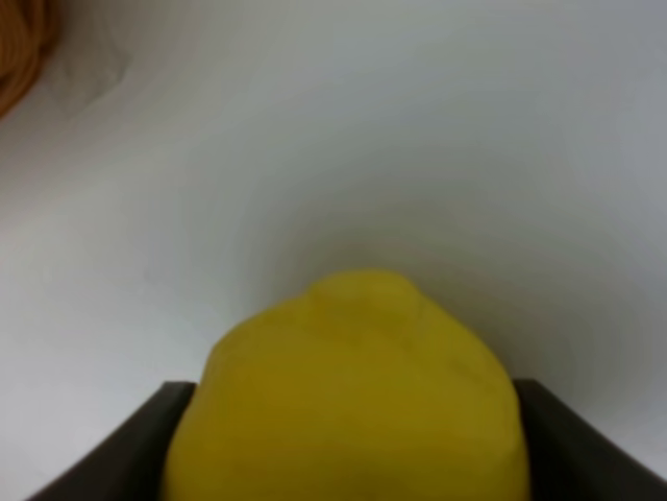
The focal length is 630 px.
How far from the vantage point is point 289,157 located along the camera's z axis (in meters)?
0.130

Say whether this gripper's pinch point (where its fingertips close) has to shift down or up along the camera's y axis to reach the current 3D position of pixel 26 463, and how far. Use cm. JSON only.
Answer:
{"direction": "down", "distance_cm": 2.4}

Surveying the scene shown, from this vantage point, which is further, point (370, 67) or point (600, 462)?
point (370, 67)

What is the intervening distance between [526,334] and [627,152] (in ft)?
0.129

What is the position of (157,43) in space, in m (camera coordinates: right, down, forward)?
(-0.036, -0.044, 0.130)

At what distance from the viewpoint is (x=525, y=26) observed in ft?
0.373

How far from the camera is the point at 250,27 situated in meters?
0.125

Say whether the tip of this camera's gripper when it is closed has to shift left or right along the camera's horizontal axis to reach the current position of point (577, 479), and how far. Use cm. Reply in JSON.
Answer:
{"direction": "right", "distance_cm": 3.1}

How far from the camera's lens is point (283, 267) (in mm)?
136

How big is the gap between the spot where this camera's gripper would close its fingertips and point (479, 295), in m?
0.035

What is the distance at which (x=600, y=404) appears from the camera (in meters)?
0.127

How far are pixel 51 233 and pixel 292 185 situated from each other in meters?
0.060

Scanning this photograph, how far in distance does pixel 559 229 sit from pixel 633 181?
1.5 centimetres

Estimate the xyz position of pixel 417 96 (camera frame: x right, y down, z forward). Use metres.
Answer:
(0.016, -0.030, 0.121)

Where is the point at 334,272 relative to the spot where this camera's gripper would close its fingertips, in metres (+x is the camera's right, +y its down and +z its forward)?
(-0.005, -0.027, 0.014)

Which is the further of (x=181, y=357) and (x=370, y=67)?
(x=181, y=357)

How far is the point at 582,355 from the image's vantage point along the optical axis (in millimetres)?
126

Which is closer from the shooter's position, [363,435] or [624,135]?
[363,435]

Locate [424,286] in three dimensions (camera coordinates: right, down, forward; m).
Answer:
(0.019, 0.006, 0.130)

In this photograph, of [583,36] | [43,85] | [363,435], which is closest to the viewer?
[363,435]

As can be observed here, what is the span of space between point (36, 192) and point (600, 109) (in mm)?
121

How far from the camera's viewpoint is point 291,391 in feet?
0.290

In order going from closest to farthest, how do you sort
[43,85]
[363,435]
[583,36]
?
[363,435] < [583,36] < [43,85]

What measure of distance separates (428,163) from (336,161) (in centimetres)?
1.9

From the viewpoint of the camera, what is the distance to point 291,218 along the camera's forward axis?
133 millimetres

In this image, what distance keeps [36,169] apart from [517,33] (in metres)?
0.107

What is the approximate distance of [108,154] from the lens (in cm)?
13.9
